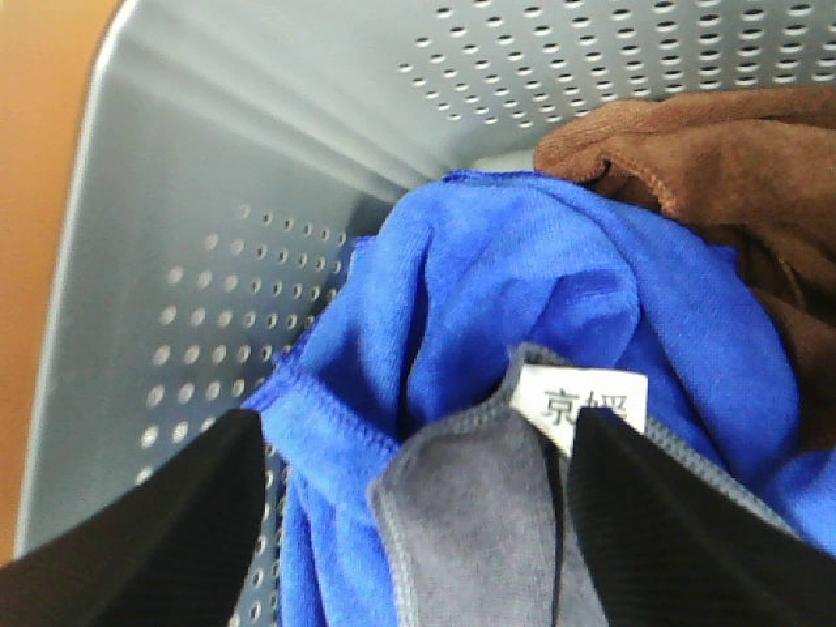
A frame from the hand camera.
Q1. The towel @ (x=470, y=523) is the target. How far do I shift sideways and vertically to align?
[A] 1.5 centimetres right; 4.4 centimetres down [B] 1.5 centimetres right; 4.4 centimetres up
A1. [A] 1.5 centimetres right; 4.4 centimetres down

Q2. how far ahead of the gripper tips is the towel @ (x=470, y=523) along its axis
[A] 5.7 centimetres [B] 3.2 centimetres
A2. [B] 3.2 centimetres

